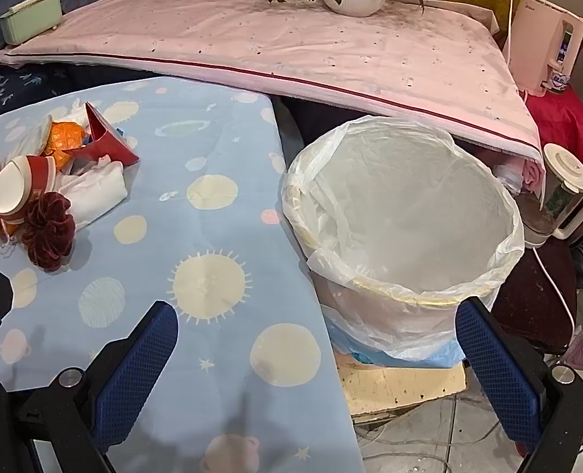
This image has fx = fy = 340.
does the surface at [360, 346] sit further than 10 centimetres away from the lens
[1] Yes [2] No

1

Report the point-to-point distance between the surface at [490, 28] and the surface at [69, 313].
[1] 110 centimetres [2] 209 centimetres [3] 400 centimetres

1

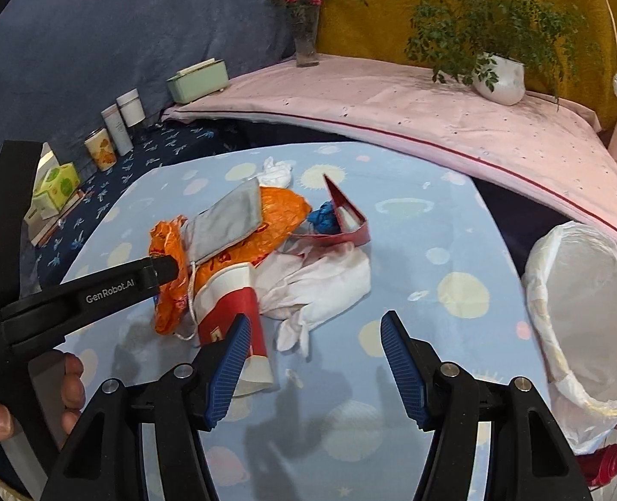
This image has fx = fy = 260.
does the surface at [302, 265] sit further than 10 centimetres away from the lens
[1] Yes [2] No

1

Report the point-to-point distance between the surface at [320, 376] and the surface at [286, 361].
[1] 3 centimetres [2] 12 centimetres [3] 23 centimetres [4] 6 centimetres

1

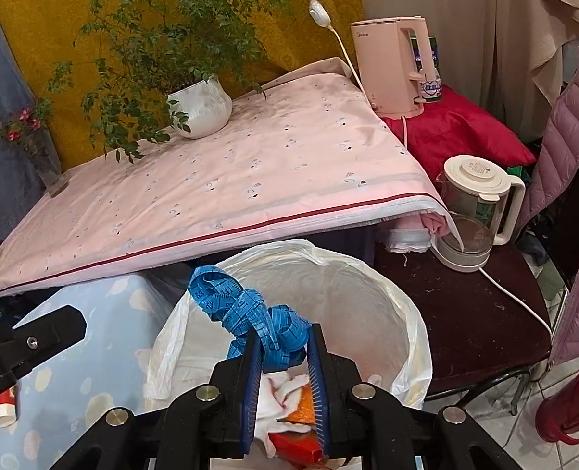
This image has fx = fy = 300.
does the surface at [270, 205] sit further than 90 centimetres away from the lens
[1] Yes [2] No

2

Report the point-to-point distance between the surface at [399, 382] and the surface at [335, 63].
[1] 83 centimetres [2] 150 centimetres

1

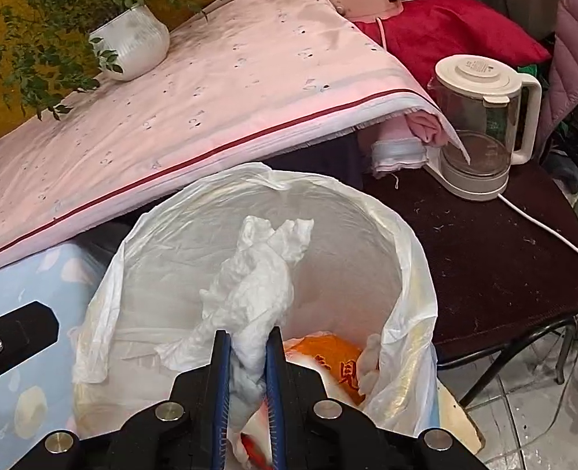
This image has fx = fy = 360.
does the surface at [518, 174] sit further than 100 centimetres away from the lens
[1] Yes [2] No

2

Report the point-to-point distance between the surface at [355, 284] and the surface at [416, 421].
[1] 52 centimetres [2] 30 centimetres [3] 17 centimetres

3

